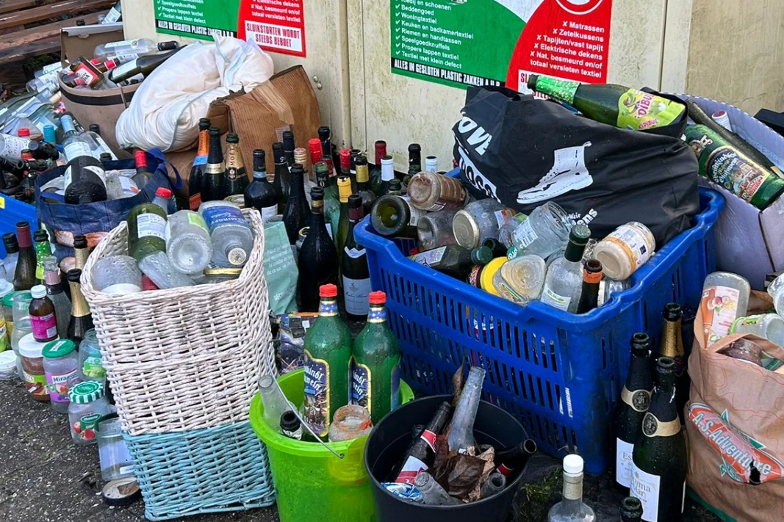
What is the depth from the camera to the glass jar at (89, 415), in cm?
321.3
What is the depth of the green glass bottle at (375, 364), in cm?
265.0
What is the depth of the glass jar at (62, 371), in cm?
330.7
